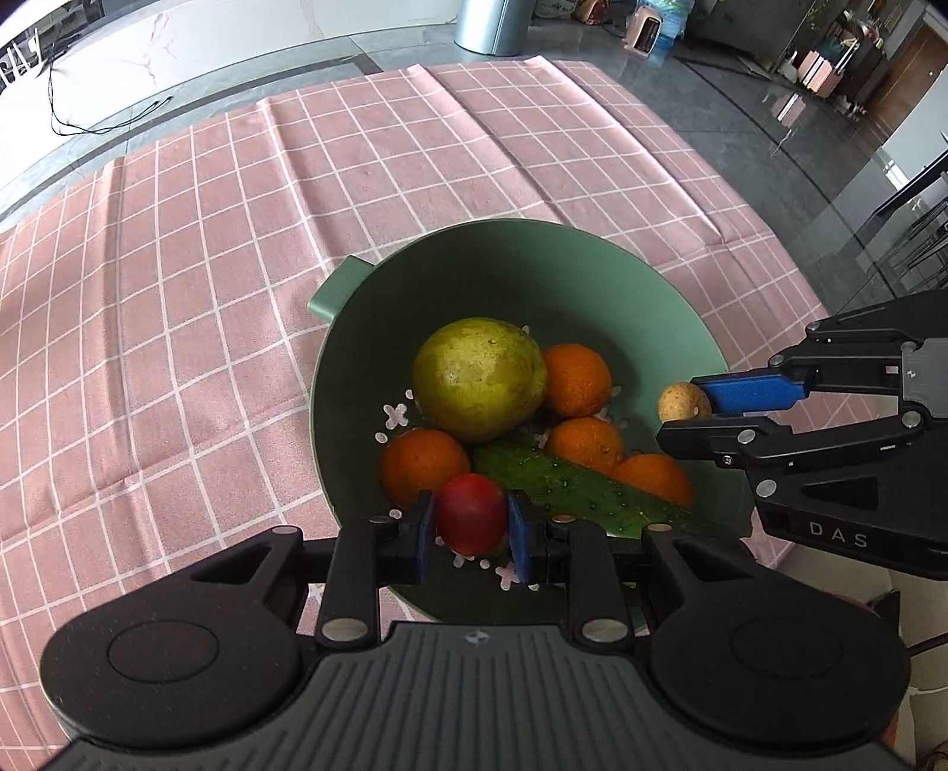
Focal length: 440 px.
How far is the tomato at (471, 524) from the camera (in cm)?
14.8
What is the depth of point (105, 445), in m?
0.199
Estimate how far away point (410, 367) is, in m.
0.232
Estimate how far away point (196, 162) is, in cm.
29.3
